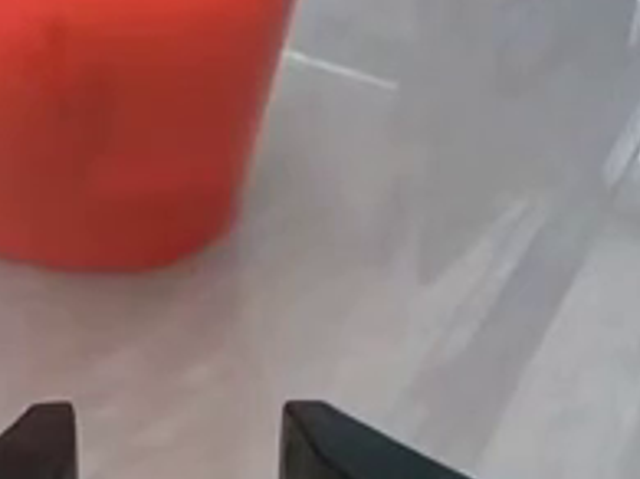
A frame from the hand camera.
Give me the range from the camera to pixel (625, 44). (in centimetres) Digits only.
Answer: 59.0
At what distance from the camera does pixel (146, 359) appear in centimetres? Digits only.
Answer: 33.1
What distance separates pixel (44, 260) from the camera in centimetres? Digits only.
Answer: 35.8
